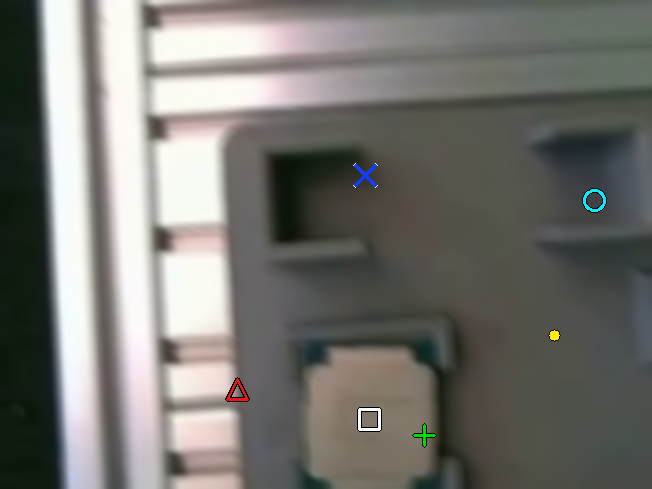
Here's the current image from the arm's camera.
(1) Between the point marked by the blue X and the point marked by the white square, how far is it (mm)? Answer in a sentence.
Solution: The actual distance between the point marked by the white square and the point marked by the blue X is close to 84 mm.
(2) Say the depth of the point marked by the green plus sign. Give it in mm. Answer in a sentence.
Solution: The estimated depth of the point marked by the green plus sign from the camera is 327 mm.
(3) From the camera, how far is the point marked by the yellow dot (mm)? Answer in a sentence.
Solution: Looking through the camera, the point marked by the yellow dot is about 341 mm away.
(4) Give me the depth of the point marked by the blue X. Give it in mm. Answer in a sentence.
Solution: Along the camera's viewing axis, the point marked by the blue X is 343 mm out.
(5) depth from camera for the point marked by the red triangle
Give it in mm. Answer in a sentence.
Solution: The point marked by the red triangle appears at a camera distance of 343 mm.
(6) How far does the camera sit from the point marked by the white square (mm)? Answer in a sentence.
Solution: The point marked by the white square appears at a camera distance of 327 mm.
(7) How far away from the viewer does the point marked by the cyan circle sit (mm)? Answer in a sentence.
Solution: The distance between the lens and the point marked by the cyan circle is 340 mm.
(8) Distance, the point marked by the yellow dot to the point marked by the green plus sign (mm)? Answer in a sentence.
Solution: Measured point to point, the point marked by the yellow dot and the point marked by the green plus sign are 59 mm apart.
